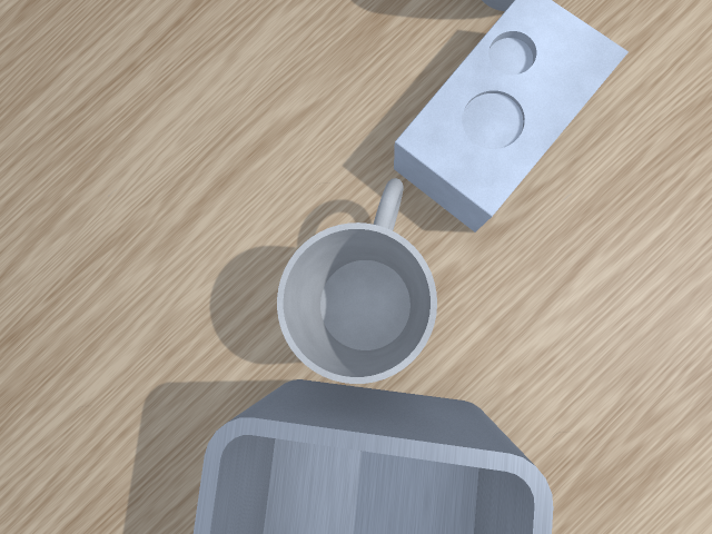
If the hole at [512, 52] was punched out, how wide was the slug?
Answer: 3 centimeters
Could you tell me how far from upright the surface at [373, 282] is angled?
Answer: 90°
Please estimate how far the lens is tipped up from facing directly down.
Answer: 8°
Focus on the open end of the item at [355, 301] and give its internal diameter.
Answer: 8 centimeters
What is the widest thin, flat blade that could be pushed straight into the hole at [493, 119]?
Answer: 4 centimeters
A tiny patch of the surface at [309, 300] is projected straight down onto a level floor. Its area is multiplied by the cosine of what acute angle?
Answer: 85°
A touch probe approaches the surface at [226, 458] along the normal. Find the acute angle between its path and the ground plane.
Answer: 0°
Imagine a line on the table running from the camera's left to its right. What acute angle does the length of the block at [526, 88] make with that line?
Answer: 50°
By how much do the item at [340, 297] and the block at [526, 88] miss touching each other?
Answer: 2 centimeters
